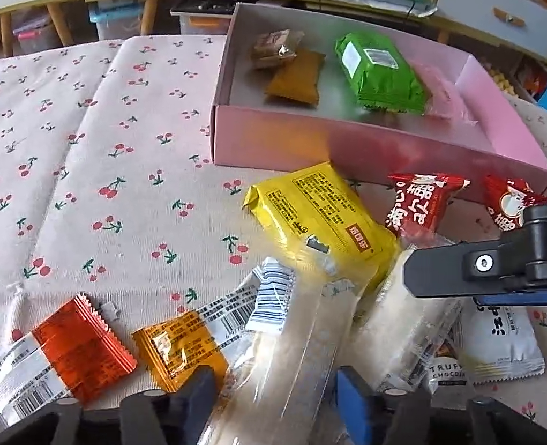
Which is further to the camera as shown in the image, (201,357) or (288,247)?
(288,247)

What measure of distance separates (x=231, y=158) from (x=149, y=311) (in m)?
0.109

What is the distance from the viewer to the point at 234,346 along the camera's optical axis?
16.4 centimetres

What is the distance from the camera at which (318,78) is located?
346mm

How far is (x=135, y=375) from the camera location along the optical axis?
0.527 ft

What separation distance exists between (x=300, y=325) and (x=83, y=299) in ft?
0.351

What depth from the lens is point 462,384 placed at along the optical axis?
0.155m

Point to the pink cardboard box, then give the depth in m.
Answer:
(364, 147), 0.238 m

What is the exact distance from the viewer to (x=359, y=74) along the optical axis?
29.7cm

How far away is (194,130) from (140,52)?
0.144 meters

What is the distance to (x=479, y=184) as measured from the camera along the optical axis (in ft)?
0.836

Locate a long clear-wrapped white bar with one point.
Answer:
(278, 391)

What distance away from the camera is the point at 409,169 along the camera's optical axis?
0.820ft

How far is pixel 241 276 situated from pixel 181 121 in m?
0.138

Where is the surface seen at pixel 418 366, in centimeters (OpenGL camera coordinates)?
(6.4, -6.1, -15.8)

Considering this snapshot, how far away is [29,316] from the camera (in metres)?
0.170

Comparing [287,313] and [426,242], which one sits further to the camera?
[426,242]

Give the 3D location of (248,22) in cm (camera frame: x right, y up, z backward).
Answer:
(-2.3, 19.4, -35.1)
